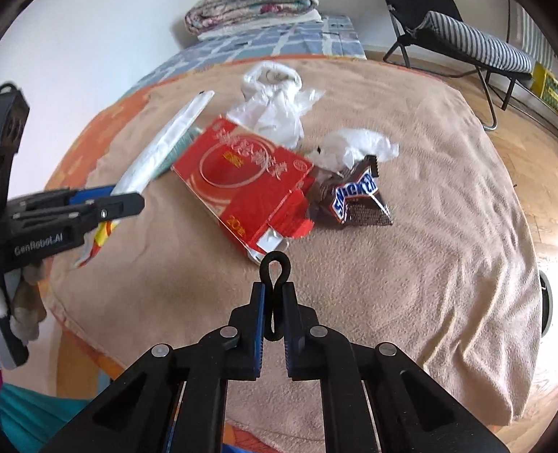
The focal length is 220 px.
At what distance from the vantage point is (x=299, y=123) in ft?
0.66

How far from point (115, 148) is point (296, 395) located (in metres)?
0.44

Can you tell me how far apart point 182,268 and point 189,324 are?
47mm

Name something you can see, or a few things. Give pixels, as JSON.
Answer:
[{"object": "black hair tie", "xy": [275, 277]}]

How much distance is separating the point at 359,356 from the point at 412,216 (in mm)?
138

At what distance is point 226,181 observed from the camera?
0.577 ft

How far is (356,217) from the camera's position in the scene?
6.36 inches

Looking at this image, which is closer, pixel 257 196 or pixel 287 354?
pixel 287 354

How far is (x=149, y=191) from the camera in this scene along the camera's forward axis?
22.6 centimetres

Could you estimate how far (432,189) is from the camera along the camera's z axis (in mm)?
174

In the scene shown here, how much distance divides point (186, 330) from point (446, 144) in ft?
1.08

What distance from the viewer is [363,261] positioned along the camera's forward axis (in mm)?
153

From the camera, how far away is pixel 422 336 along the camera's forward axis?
119 mm

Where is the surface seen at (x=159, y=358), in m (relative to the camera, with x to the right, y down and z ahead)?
(-0.041, 0.045, 0.059)

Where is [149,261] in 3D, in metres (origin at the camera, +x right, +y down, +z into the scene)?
(-0.120, 0.032, 0.181)

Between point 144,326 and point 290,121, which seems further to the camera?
point 290,121

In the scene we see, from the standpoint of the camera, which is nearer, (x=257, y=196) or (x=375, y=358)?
(x=375, y=358)

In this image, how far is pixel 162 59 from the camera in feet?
2.79
